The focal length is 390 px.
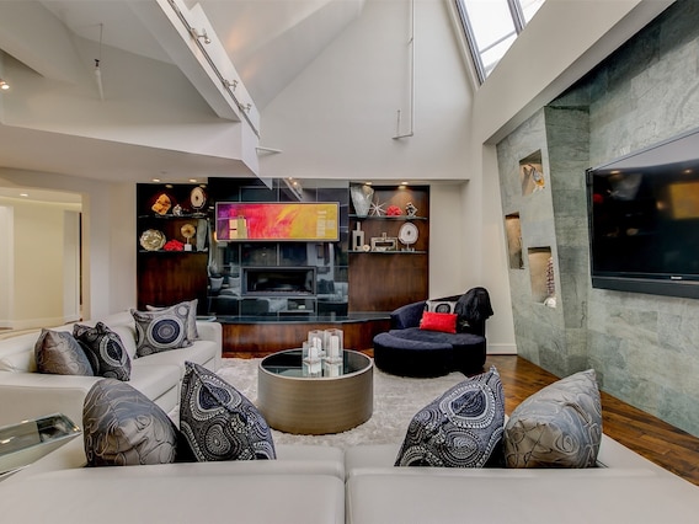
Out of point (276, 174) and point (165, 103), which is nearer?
point (165, 103)

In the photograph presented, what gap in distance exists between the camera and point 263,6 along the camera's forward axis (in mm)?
3798

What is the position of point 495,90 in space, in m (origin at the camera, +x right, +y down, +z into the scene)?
(1.77, -2.09, 4.77)

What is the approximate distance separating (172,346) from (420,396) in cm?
228

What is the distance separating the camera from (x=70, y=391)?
2100 millimetres

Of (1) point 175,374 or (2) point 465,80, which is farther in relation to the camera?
(2) point 465,80

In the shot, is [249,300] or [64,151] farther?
[249,300]

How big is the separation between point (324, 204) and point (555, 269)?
3.15 metres

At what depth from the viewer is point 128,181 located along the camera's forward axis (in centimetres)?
592

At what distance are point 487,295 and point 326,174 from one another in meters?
2.77

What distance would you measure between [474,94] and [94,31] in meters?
4.62

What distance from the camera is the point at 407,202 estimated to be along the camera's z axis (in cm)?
627

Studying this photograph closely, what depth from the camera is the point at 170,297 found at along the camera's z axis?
249 inches

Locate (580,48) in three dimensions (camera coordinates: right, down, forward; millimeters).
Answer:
(1780, -1653, 3057)

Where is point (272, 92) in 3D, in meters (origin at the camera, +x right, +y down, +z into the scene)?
(-1.07, -2.35, 5.31)

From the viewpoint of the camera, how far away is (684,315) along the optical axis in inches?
109

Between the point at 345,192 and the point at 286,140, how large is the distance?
1.13m

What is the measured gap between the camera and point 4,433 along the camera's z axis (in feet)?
4.54

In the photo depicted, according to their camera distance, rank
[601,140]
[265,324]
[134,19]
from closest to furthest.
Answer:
[134,19] < [601,140] < [265,324]

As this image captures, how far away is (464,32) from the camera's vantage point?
5315 mm

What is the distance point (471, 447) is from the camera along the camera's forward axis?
1209 millimetres

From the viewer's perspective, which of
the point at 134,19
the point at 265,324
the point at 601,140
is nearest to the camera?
the point at 134,19

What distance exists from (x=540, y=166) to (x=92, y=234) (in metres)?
6.33
